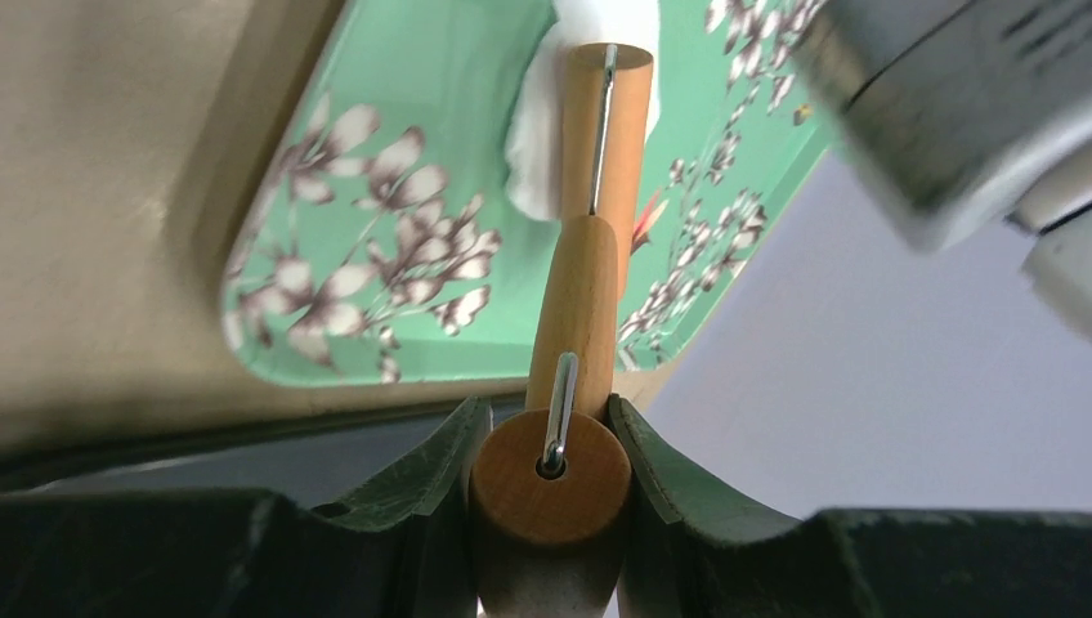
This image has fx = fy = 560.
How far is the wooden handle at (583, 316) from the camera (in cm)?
17.6
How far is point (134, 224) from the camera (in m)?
0.138
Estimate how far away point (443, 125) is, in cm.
18.8
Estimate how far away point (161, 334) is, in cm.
16.0
